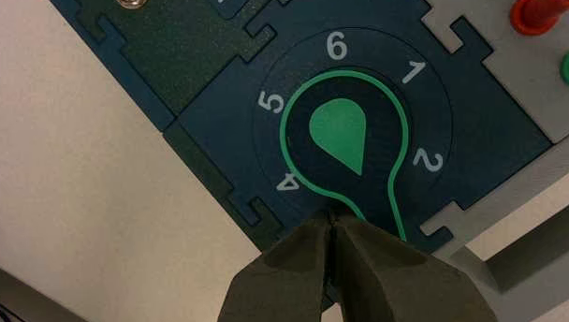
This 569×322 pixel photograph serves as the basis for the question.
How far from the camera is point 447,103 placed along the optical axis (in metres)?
0.135

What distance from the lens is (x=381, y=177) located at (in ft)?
0.418

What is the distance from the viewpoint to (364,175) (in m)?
0.128

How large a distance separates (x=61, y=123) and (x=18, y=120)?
0.124 feet

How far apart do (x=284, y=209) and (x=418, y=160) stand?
5.4cm

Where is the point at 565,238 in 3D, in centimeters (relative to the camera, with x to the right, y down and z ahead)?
(10.2, 2.8, 13.9)

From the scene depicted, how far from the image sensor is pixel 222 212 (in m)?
0.265

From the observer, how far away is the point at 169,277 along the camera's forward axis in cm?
28.6

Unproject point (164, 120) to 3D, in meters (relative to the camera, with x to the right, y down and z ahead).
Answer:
(-0.049, -0.017, 0.166)

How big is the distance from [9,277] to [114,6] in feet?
1.377

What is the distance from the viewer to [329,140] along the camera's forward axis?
12.7 cm

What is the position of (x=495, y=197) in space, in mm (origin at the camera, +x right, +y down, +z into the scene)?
(74, 13, 136)

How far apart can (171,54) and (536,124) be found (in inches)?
5.37

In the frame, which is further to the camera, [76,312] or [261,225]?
[76,312]

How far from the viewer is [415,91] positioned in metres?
0.137

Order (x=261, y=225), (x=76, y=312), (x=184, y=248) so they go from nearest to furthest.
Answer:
(x=261, y=225) → (x=184, y=248) → (x=76, y=312)

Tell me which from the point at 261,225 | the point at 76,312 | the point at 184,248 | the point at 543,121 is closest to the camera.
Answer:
the point at 543,121

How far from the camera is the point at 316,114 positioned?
12.6 centimetres

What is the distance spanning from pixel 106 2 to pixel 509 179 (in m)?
0.169

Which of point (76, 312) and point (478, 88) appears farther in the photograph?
point (76, 312)

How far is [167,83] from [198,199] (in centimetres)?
12.0

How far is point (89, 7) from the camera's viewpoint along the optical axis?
16.6cm

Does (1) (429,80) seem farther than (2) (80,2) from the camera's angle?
No
